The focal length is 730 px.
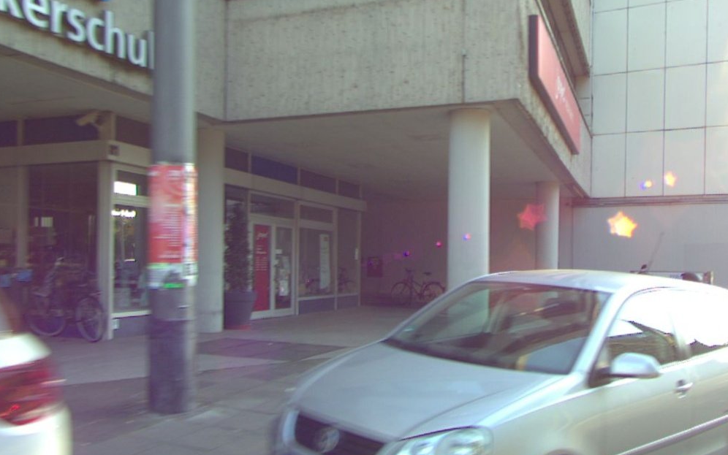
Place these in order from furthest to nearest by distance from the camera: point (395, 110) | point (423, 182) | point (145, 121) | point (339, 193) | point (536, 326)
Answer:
point (423, 182), point (339, 193), point (145, 121), point (395, 110), point (536, 326)

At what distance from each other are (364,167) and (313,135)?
4750mm

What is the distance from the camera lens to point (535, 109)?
1151 centimetres

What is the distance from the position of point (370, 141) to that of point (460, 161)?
3.50m

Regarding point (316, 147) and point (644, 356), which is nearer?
point (644, 356)

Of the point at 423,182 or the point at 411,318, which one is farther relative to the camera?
the point at 423,182

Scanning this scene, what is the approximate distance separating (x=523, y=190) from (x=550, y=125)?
10.1m

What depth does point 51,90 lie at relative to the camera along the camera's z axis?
9.93 meters

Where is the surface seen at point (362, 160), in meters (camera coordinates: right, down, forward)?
(-0.03, -1.45, 16.57)

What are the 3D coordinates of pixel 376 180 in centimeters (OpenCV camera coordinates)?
(35, -128, 2076)

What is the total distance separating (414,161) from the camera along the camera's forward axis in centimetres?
1676

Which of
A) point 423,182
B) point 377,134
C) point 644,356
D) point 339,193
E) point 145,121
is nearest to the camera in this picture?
point 644,356

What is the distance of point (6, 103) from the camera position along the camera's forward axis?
1071 centimetres

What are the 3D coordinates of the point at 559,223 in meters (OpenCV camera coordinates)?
(6.49, -0.12, 24.48)

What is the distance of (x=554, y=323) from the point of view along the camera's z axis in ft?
18.3

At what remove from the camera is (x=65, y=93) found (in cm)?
1012

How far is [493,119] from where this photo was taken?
12.0 m

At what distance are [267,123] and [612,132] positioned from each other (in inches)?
605

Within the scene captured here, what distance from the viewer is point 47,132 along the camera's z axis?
1166 centimetres

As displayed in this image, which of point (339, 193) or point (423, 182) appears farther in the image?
point (423, 182)

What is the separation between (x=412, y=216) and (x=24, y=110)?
676 inches

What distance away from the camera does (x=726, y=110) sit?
22596 millimetres

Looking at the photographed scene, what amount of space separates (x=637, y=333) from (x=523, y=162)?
12.4 metres
